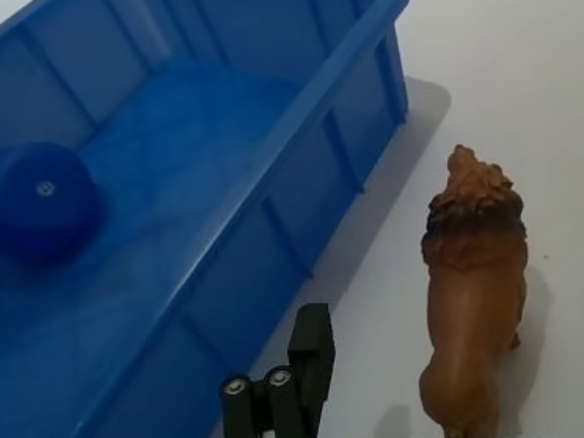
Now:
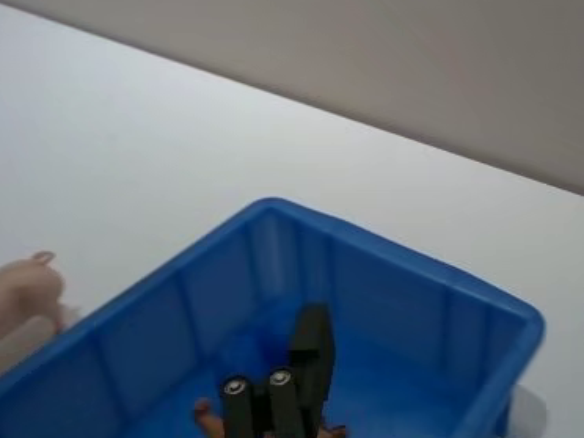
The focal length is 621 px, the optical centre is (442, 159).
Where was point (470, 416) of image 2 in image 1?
[325, 70]
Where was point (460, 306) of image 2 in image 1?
out of view
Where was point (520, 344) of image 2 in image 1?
[378, 4]
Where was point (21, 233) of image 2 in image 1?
out of view
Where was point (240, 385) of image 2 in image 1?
on the gripper
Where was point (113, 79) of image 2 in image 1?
out of view
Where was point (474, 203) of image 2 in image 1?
out of view
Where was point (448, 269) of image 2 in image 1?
out of view
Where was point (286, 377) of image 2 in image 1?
on the gripper
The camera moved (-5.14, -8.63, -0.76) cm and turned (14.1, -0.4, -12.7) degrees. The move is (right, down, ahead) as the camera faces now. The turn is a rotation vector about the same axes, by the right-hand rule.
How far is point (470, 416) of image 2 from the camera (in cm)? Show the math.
Match in image 1: (325, 70)
Lens distortion: small
With the camera's turn undone = (325, 70) rotated by (-14.1, 0.4, 12.7) degrees = (336, 200)
Disparity in y = 200 - 416 = -216 px
Pixels from centre = 200 - 159 = 41 px
Depth = (focal length * move down - pixels from centre * move ahead) / disparity = (621 * (-8.63) - 41 * (-0.76)) / (-216) = (-5359.23 - (-31.16)) / (-216) = -5328.07 / (-216) = 24.7 cm
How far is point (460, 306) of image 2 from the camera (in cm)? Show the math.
Match in image 1: out of view, so can't triangulate
Depth ≈ 30.2 cm
